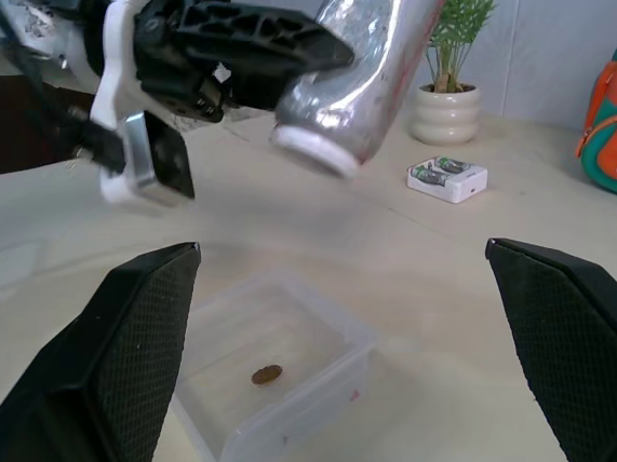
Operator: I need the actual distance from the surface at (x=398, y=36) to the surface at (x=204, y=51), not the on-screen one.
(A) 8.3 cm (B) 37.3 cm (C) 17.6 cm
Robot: A
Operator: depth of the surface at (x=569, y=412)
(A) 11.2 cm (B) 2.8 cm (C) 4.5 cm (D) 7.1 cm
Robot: D
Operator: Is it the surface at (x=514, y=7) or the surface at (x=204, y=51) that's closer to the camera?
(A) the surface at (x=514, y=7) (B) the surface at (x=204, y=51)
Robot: B
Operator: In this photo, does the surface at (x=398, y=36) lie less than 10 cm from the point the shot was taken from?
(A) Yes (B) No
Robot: B
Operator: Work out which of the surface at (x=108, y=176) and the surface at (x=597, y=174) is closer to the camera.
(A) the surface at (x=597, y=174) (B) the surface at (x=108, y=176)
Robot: B
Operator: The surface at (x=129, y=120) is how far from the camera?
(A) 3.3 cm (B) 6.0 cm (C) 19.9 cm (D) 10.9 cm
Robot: C
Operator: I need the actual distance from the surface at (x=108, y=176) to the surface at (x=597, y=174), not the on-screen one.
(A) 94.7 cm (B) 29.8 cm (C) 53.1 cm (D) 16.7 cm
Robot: C
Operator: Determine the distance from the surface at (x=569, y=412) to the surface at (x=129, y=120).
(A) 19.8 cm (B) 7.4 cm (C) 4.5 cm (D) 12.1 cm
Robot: A
